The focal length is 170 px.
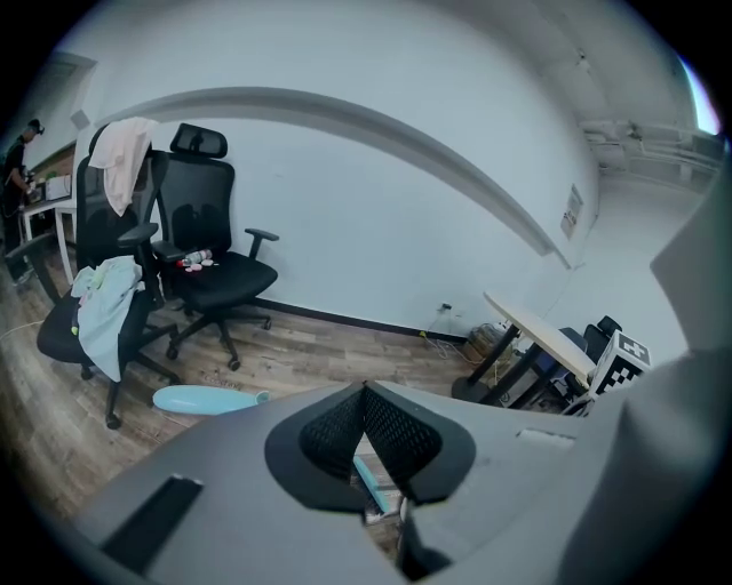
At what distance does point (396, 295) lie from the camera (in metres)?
1.431

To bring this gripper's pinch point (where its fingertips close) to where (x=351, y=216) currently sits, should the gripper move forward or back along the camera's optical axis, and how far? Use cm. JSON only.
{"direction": "forward", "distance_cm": 97.5}

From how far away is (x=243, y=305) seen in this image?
1.229 meters

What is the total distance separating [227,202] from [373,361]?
4.830 feet

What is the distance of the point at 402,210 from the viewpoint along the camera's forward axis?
110.4 cm

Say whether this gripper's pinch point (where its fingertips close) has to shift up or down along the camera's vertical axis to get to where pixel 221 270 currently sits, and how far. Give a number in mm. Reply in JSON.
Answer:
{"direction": "up", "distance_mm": 189}

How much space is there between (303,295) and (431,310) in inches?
45.34

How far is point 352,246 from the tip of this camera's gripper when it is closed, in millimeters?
1150

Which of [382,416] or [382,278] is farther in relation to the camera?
[382,278]

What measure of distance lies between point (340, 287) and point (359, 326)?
42.1 centimetres

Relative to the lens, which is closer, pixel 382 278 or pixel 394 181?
pixel 394 181

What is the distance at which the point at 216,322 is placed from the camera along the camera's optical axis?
0.839m

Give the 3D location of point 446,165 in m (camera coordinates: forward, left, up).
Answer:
(0.969, -0.573, 0.911)

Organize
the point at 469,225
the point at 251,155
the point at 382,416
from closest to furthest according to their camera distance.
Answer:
1. the point at 382,416
2. the point at 251,155
3. the point at 469,225

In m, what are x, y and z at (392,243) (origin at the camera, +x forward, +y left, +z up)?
(1.211, -0.205, 0.371)

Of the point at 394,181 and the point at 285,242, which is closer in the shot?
the point at 394,181

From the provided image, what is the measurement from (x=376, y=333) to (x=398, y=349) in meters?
0.243

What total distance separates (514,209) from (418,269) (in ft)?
3.521

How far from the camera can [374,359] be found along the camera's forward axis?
1.235 metres

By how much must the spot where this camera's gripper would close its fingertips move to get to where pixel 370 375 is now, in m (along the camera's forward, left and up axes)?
(0.977, -0.028, -0.483)

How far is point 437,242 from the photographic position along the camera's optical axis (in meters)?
1.247

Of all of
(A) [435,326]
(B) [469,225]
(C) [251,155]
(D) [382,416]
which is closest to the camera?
(D) [382,416]

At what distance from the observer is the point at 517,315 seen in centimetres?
70.9

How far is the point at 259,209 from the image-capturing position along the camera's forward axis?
0.972 metres

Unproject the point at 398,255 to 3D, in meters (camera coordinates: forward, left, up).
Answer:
(1.261, -0.255, 0.299)

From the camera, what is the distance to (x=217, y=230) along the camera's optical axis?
2.765ft

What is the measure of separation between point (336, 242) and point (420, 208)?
0.637m
